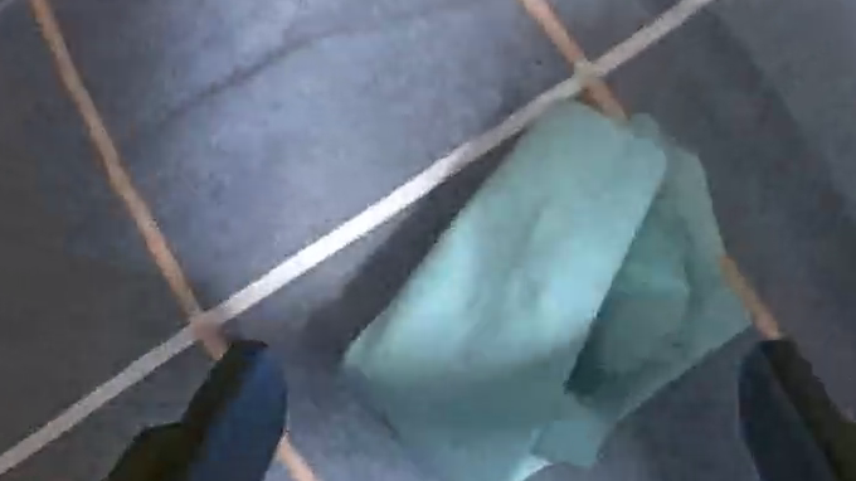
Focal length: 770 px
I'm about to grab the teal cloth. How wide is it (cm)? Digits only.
4.8

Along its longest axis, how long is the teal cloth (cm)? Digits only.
7.2

